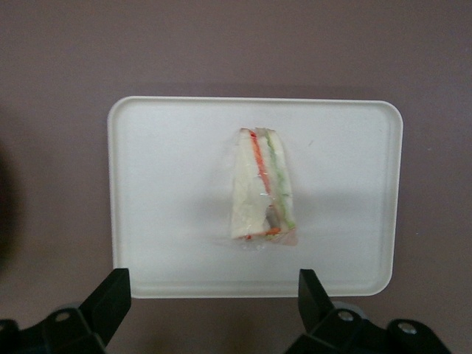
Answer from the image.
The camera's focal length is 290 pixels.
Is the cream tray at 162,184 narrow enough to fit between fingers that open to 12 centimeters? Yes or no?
No
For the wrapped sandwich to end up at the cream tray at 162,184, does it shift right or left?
Left
